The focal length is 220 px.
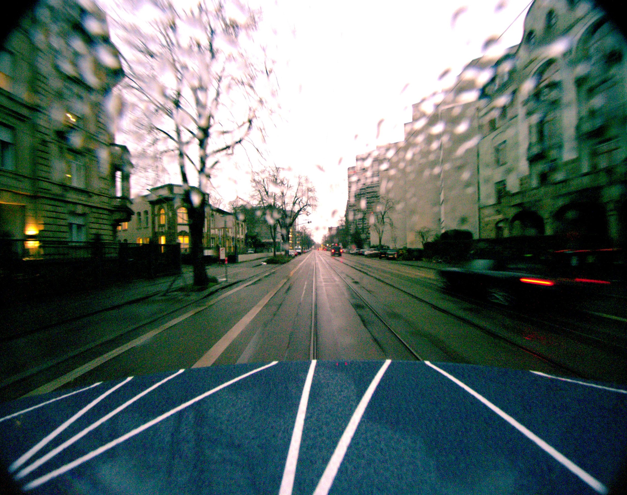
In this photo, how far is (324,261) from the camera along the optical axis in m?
27.7

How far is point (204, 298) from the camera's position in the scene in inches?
321

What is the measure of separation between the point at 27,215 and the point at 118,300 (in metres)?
9.52

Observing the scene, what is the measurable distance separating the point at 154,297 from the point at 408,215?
43.0 meters

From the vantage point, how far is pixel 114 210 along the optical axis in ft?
52.5

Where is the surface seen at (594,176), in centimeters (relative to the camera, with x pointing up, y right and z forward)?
(442, 1684, 1325)

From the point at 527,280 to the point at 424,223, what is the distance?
3476cm

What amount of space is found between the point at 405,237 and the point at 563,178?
117ft

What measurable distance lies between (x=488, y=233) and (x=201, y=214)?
25.2 metres

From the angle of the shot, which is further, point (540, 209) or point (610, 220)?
point (540, 209)

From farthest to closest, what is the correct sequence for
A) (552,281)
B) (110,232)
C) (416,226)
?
(416,226), (110,232), (552,281)

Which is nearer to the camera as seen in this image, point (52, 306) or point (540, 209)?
point (52, 306)

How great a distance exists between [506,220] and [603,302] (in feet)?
55.0

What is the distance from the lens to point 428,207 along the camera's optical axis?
119ft

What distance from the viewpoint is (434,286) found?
9.05m

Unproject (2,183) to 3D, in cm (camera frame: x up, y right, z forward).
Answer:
(322, -1502, 1059)

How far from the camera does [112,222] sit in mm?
16098

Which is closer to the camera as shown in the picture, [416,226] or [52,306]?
[52,306]

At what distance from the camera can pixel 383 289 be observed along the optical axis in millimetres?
8471

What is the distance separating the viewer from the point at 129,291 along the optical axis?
922 centimetres

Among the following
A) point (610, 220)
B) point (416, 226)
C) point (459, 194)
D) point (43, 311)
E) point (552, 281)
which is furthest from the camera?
point (416, 226)

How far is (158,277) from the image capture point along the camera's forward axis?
12510mm

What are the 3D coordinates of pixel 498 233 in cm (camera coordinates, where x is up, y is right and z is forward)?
(158, 1727, 2073)
